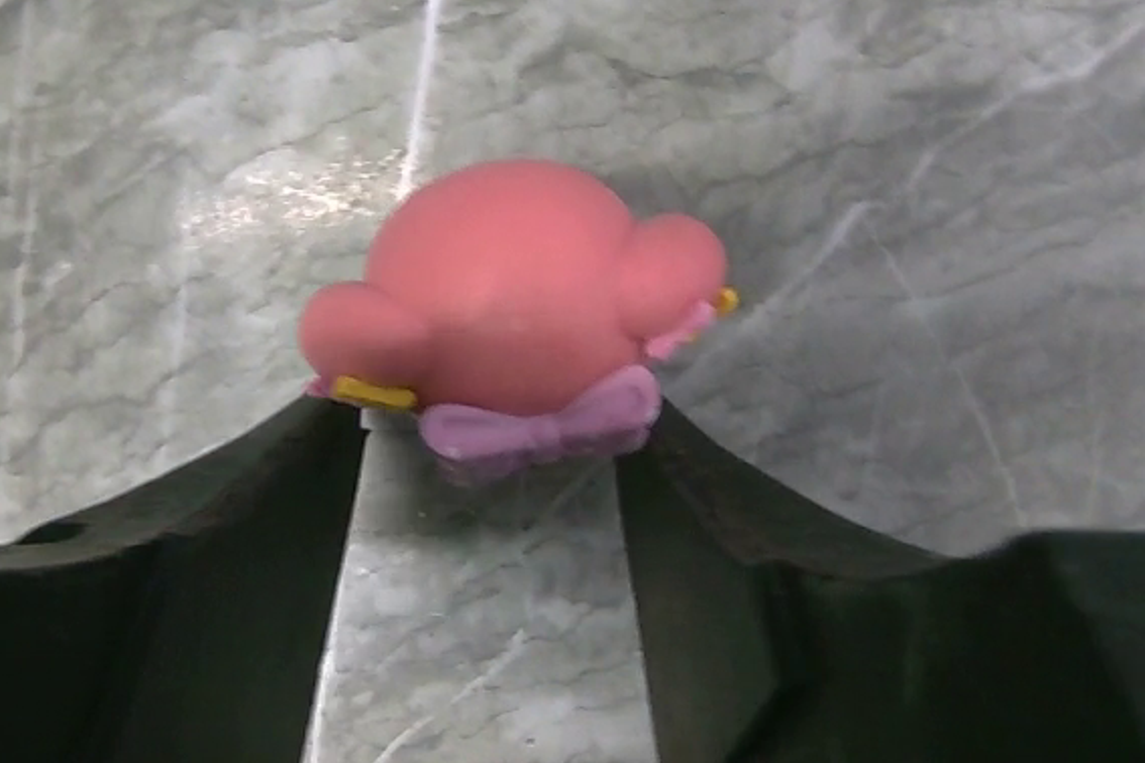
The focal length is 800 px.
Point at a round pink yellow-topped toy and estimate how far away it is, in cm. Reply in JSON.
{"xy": [509, 315], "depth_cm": 10.4}
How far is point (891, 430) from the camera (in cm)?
14.8
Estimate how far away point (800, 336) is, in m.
0.15
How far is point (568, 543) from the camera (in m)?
0.16
